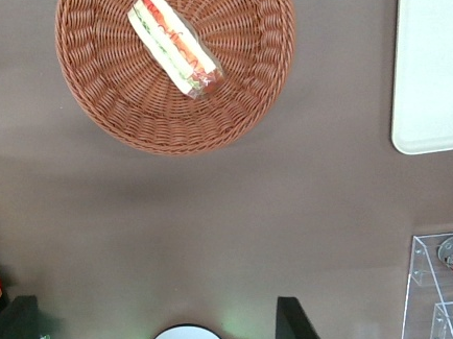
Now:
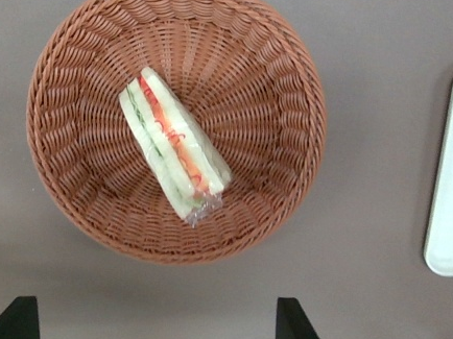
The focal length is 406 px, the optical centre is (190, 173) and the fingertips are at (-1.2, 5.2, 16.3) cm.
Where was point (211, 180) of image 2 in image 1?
[206, 62]
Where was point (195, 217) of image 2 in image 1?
[195, 93]
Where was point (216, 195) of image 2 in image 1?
[210, 74]
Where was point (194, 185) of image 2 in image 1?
[193, 67]
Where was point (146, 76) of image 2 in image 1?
out of view
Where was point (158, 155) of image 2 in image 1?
[162, 51]
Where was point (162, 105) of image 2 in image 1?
[163, 13]
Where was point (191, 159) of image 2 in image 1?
[188, 48]
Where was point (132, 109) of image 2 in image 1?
[138, 21]
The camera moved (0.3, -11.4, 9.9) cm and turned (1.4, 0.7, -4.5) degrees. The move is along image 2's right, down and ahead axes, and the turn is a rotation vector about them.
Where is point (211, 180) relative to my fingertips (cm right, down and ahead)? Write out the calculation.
Same point in image 1: (206, 62)
Lens distortion: small
Without the rotation = (206, 62) rotated by (-1.4, -0.7, 4.5) degrees = (209, 74)
Shift in y = 74 - 180 = -106 px
Pixels from centre = 74 - 173 = -99 px
Depth = (focal length * move down - pixels from centre * move ahead) / shift = (406 * (-11.4) - (-99) * 9.9) / (-106) = (-4628.4 - (-980.1)) / (-106) = -3648.3 / (-106) = 34.4 cm
Right of the camera = (x - centre x) * depth / focal length = (211 - 190) * 34.4 / 406 = 1.8 cm
Down from the camera = (y - centre y) * depth / focal length = (180 - 173) * 34.4 / 406 = 0.6 cm
Offset = (right, down, depth) - fingertips = (1.8, 0.6, 34.4) - (-1.2, 5.2, 16.3) = (3.0, -4.6, 18.1) cm
Between the fingers? no
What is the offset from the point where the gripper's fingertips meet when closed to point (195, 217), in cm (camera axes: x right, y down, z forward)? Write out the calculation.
Same point in image 1: (195, 93)
Lens distortion: small
Without the rotation = (195, 93) rotated by (-1.4, -0.7, 4.5) degrees = (196, 104)
Shift in y = 104 - 217 = -113 px
Pixels from centre = 104 - 173 = -69 px
Depth = (focal length * move down - pixels from centre * move ahead) / shift = (406 * (-11.4) - (-69) * 9.9) / (-113) = (-4628.4 - (-683.1)) / (-113) = -3945.3 / (-113) = 34.9 cm
Right of the camera = (x - centre x) * depth / focal length = (195 - 190) * 34.9 / 406 = 0.4 cm
Down from the camera = (y - centre y) * depth / focal length = (217 - 173) * 34.9 / 406 = 3.8 cm
Offset = (right, down, depth) - fingertips = (0.4, 3.8, 34.9) - (-1.2, 5.2, 16.3) = (1.6, -1.4, 18.6) cm
Between the fingers? no
